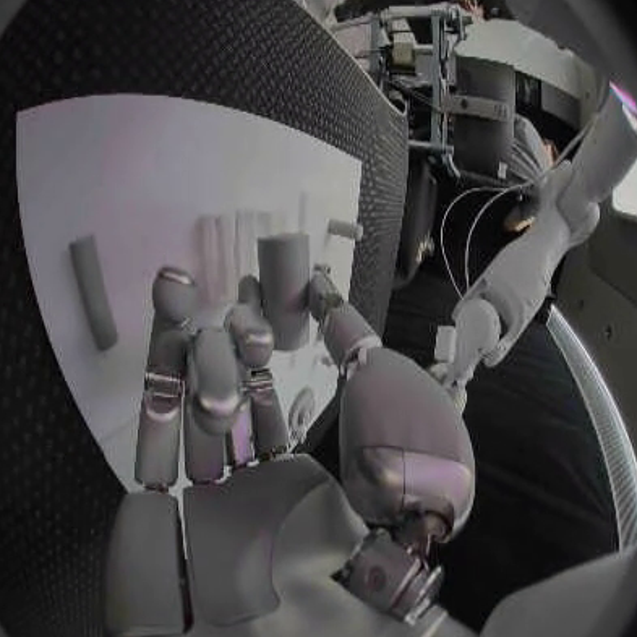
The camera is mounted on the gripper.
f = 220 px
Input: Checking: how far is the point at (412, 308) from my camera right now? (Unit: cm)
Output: About 173.0 centimeters from the camera.
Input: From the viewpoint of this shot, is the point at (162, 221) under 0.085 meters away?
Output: no
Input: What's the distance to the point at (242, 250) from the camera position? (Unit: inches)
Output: About 6.4 inches.
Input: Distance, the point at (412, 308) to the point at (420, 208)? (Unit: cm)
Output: They're about 77.8 centimeters apart.
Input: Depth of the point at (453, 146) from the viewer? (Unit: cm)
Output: The depth is 83.4 centimeters.
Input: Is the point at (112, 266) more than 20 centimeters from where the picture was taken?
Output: no
